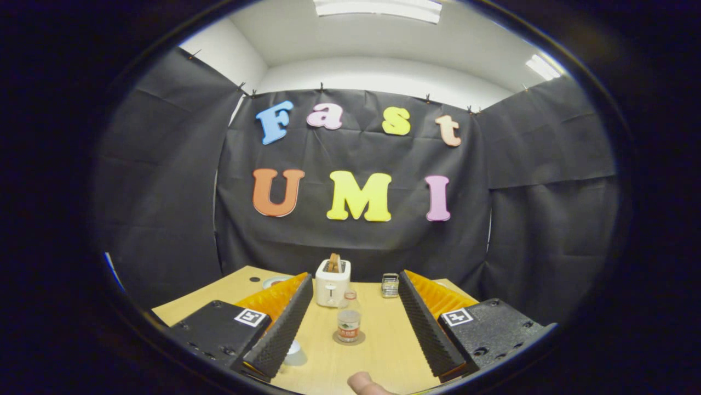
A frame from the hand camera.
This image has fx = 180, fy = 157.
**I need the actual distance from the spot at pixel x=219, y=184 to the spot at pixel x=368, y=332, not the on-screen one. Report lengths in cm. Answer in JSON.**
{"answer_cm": 115.4}

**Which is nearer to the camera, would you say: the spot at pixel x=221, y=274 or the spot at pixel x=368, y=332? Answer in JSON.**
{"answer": "spot at pixel x=368, y=332"}

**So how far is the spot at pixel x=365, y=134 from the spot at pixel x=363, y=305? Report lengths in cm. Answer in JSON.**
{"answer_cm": 103.4}

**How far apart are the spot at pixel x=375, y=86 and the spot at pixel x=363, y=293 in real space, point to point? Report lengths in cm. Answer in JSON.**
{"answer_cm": 159.0}

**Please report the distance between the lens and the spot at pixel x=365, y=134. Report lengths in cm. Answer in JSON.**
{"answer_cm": 102.5}

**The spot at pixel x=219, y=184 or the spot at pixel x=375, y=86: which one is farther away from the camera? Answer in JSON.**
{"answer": "spot at pixel x=375, y=86"}

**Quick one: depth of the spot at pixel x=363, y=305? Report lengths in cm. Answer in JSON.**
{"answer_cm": 59.0}

